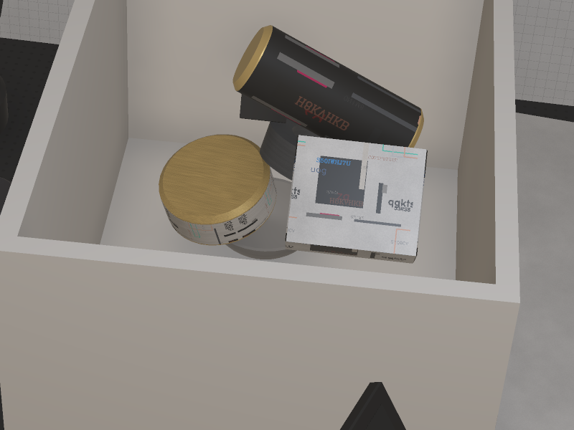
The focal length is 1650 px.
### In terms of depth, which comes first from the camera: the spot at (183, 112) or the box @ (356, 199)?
box @ (356, 199)

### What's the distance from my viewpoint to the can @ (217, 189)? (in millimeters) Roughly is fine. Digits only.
1215

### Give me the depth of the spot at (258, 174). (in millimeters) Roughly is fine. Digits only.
1217

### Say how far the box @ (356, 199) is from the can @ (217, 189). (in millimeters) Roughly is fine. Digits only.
125

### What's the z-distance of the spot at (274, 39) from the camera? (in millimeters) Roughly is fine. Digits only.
1155

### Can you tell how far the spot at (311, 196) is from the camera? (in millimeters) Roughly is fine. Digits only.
1140

